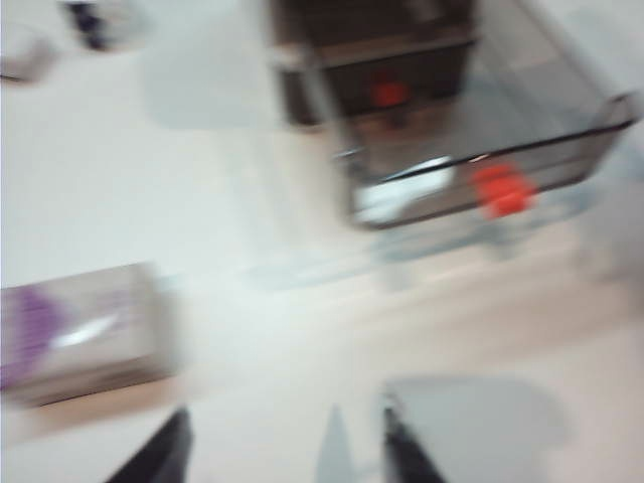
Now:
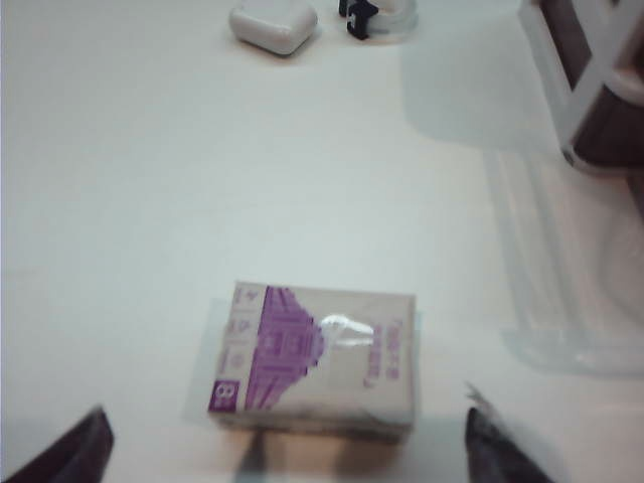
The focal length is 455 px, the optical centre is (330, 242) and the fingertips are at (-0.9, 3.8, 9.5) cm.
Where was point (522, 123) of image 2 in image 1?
[247, 101]
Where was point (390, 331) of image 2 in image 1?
[111, 295]
